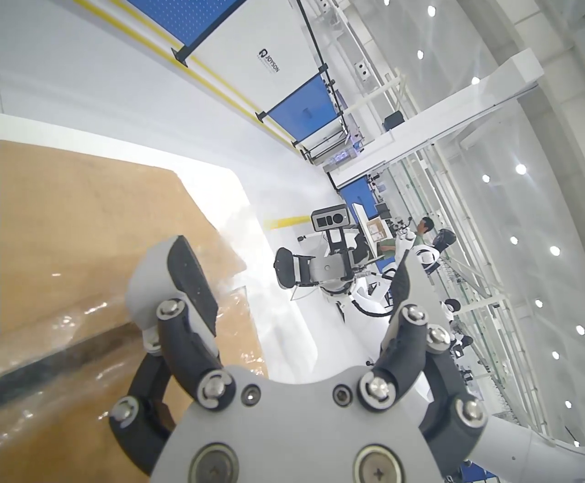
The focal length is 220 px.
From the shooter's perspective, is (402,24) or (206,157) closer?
(206,157)

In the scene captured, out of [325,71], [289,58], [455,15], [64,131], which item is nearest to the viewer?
[64,131]

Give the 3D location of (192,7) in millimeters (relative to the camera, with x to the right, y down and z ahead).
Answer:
(-788, -1746, 1483)

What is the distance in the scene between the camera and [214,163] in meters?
1.774

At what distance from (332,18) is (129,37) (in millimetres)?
7508

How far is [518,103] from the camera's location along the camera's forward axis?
17.224ft

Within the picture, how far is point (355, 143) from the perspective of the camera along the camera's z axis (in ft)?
20.156

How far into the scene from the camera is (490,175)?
7.099 meters

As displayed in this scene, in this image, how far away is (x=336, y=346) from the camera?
239.0 cm

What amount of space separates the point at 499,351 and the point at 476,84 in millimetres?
7944

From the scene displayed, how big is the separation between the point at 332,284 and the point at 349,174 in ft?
21.990

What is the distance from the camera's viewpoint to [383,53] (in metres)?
6.713

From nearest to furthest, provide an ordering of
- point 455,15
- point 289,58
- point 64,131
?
point 64,131 → point 289,58 → point 455,15

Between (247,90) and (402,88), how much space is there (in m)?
6.556

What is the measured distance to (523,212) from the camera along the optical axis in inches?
253.11

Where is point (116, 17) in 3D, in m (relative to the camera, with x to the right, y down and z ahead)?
(-1.218, -1.500, 1.283)

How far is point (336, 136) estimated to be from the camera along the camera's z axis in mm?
4835

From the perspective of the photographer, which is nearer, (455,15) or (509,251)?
(455,15)

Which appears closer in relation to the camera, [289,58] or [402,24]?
[289,58]

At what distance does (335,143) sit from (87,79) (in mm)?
4766

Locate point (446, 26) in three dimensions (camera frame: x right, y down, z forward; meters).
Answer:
(4.194, -6.099, 5.532)

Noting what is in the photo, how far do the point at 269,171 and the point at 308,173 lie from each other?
201.4 cm

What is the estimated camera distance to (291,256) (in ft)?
1.093
